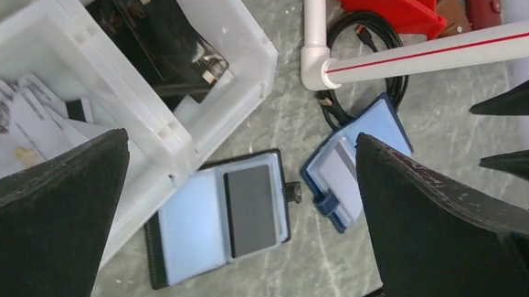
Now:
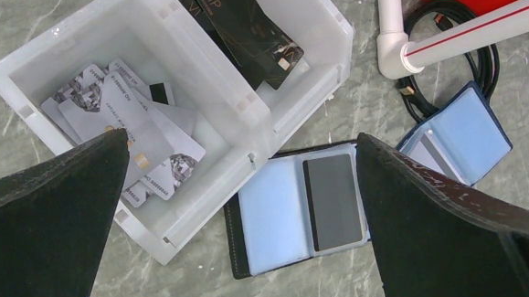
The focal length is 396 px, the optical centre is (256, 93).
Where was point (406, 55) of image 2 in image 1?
[326, 71]
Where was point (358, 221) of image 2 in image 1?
[273, 227]
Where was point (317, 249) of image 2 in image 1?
[234, 255]
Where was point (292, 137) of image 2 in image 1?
[215, 152]
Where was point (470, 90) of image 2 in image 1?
[382, 102]
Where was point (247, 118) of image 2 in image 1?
[168, 145]
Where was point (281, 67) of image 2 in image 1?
[206, 80]
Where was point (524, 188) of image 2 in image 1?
hidden
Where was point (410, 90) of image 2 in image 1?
[329, 102]
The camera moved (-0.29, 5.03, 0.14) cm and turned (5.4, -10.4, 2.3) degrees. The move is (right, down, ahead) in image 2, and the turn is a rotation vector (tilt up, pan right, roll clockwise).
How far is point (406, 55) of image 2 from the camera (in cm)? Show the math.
Match in image 1: (326, 71)
Lens distortion: small
Without the rotation = (326, 71) rotated by (-5.4, 10.4, -2.3) degrees = (403, 104)
Shift in y = 104 - 55 = 49 px
Pixels from centre = 104 - 93 = 11 px
Depth = (focal length * move down - pixels from centre * move ahead) / shift = (396 * 5.03 - 11 * 0.14) / 49 = (1991.88 - 1.54) / 49 = 1990.34 / 49 = 40.6 cm
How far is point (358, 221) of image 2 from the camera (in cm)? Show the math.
Match in image 1: (273, 227)
Lens distortion: small
Without the rotation = (273, 227) rotated by (-5.4, 10.4, -2.3) degrees = (355, 272)
Shift in y = 272 - 221 = 51 px
Pixels from centre = 272 - 93 = 179 px
Depth = (focal length * move down - pixels from centre * move ahead) / shift = (396 * 5.03 - 179 * 0.14) / 51 = (1991.88 - 25.06) / 51 = 1966.82 / 51 = 38.6 cm
